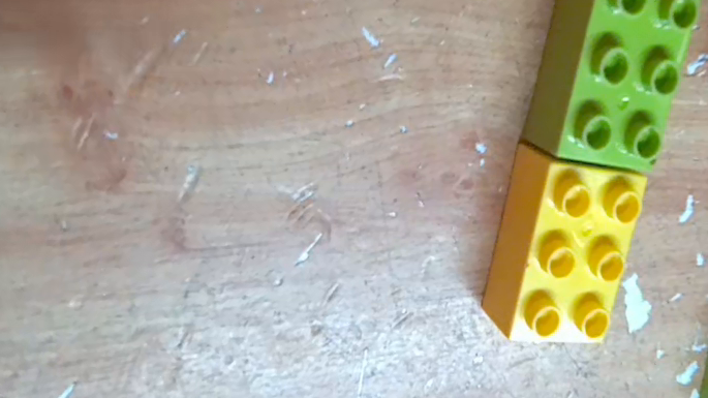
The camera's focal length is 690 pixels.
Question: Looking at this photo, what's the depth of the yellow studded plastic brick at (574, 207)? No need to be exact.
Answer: That's 0.19 metres.

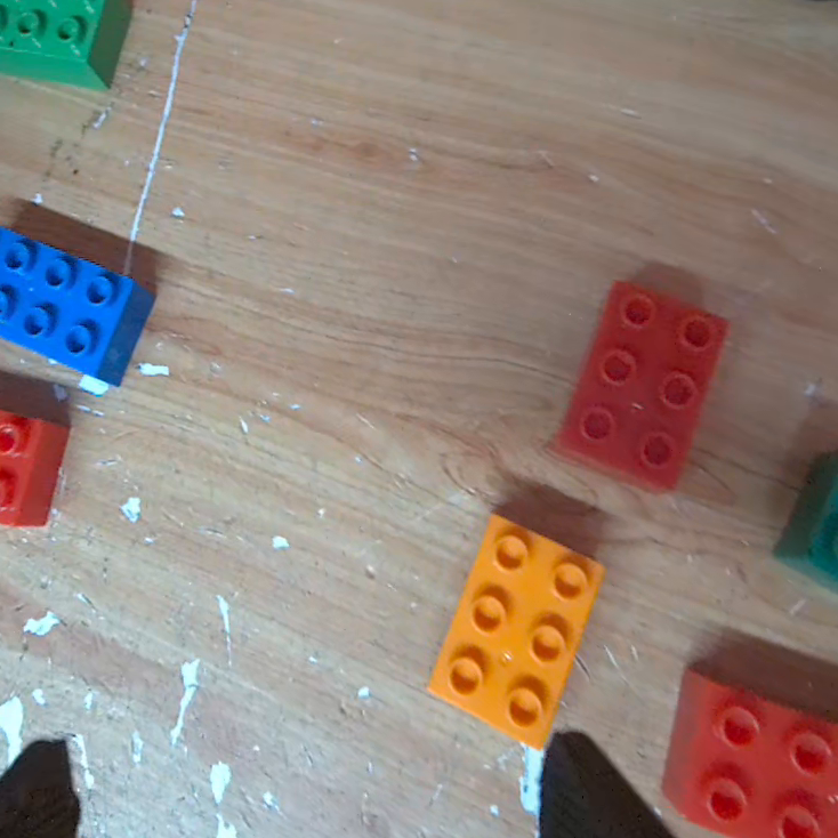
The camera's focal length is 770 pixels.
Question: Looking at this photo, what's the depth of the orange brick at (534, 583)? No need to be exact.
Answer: That's 0.21 metres.

